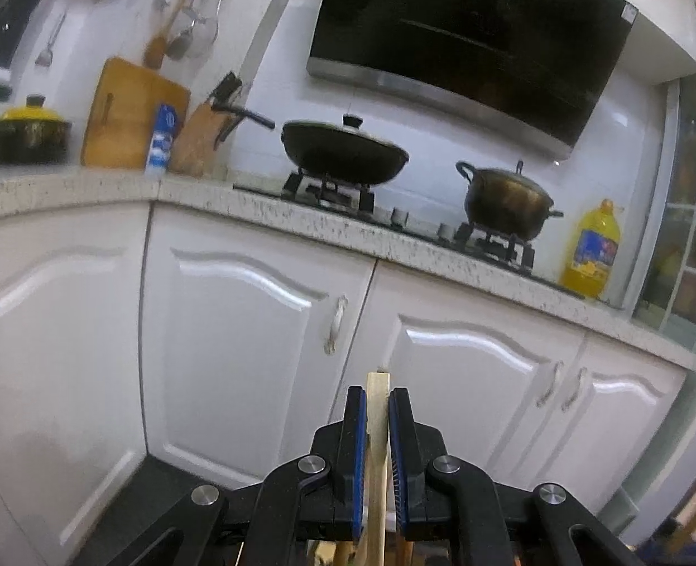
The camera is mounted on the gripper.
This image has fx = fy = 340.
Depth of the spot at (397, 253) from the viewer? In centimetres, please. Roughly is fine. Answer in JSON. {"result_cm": 55}
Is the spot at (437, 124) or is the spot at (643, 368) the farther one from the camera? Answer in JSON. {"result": "spot at (437, 124)"}
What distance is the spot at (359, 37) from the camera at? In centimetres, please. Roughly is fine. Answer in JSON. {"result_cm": 85}
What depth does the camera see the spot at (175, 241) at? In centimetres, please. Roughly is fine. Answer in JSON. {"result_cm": 60}
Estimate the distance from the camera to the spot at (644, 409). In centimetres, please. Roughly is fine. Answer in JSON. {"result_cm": 59}
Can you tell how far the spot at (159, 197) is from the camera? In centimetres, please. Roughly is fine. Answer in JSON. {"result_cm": 56}
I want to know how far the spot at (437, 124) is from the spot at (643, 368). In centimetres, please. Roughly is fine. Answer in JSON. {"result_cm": 95}
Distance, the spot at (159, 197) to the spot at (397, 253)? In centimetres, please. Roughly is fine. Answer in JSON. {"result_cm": 45}
